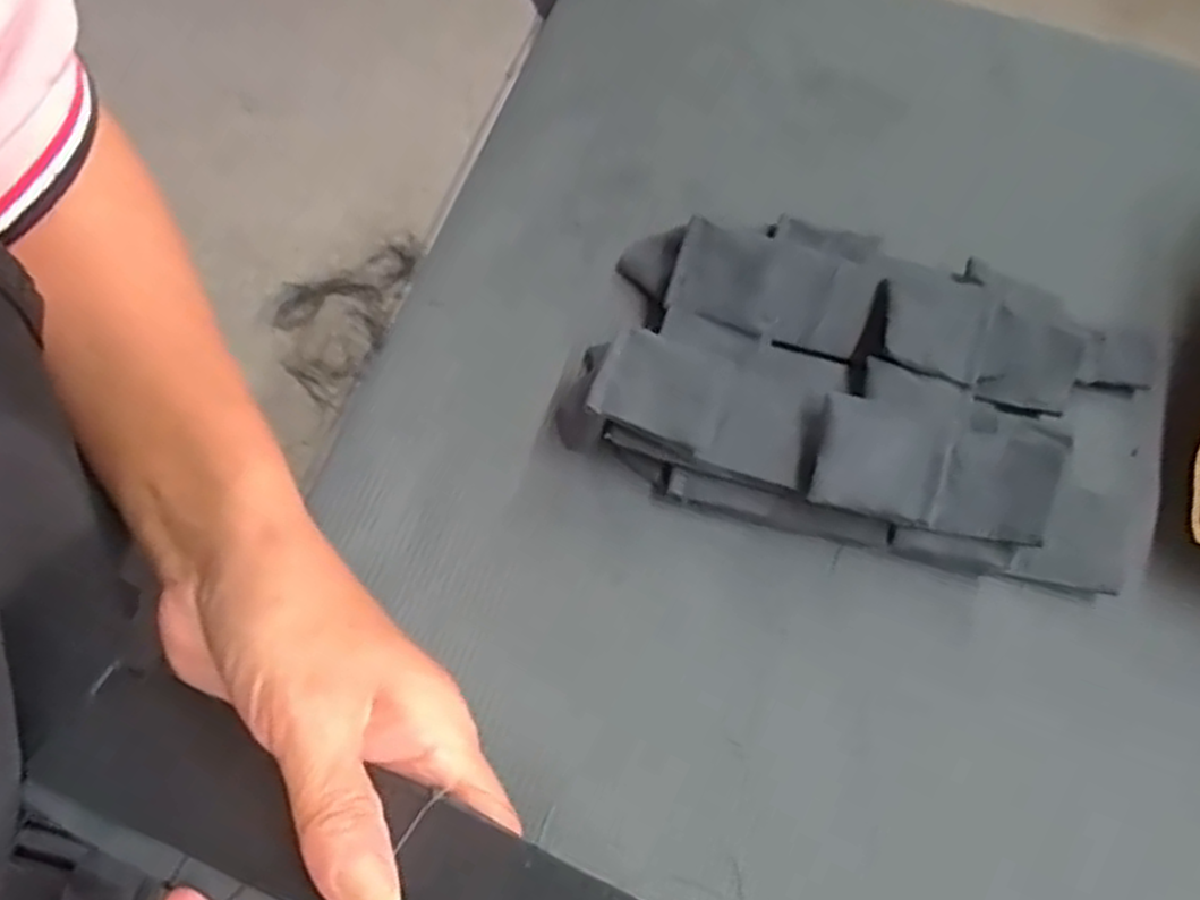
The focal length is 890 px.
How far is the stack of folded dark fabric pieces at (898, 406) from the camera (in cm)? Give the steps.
Opposite edges: (583, 352), (1157, 485)
True size: about 27.2 cm
Apparent size = sqrt((1157 - 583)^2 + (485 - 352)^2) = 589 px
Depth = focal length * true size / apparent size = 890 * 27.2 / 589 = 41.1 cm
